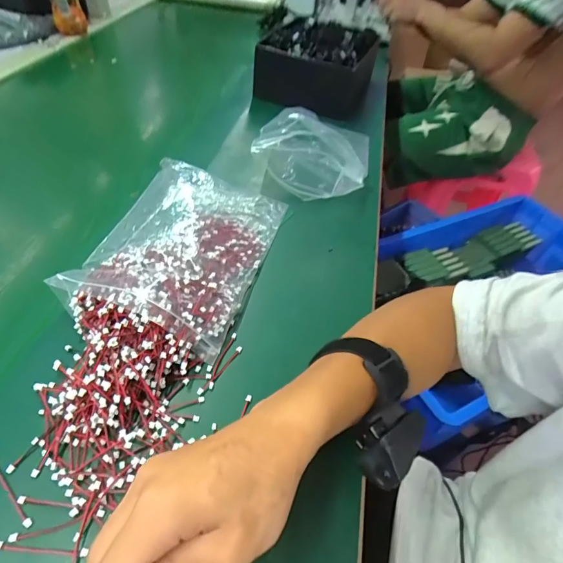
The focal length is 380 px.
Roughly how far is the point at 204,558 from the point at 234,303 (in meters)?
0.223

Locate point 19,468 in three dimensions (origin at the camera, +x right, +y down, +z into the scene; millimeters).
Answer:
(-186, 133, 273)

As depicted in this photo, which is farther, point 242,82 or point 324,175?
point 242,82

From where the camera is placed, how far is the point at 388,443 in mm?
256

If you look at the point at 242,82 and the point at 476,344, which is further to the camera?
the point at 242,82

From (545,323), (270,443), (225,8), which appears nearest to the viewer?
(270,443)

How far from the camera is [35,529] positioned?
24.8 cm

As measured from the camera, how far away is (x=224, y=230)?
44.3cm

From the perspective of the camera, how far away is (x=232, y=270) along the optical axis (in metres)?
0.413

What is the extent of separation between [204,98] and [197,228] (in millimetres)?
985

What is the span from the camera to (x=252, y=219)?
483 mm

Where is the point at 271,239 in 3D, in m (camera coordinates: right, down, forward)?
(-0.012, -0.050, 0.457)

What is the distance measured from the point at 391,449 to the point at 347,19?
1.370 metres

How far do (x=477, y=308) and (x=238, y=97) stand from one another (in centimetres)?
62.0

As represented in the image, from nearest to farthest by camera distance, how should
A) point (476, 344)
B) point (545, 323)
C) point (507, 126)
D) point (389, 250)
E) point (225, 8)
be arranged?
point (545, 323)
point (476, 344)
point (389, 250)
point (507, 126)
point (225, 8)

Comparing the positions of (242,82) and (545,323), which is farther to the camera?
(242,82)

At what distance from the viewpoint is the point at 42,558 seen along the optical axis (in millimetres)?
240

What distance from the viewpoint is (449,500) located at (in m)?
0.425

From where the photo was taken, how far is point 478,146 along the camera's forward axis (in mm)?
1118

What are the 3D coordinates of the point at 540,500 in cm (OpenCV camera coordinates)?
(20.3, 17.1, 30.0)

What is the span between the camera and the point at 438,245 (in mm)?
930

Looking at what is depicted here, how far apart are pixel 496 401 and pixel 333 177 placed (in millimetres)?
353

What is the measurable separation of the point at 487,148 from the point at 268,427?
1.192 m
